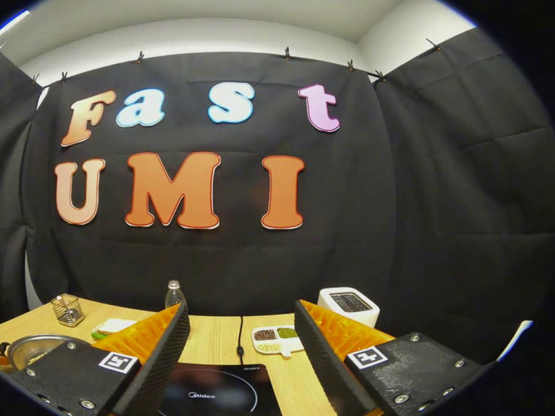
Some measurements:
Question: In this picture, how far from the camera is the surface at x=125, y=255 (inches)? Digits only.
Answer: 25.1

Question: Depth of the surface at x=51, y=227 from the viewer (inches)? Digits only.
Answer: 21.0

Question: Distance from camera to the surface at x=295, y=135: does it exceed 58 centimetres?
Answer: yes

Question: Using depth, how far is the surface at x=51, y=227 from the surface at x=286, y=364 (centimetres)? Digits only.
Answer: 101.4

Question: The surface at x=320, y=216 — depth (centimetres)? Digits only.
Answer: 81.3

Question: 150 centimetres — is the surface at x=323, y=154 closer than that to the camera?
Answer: yes

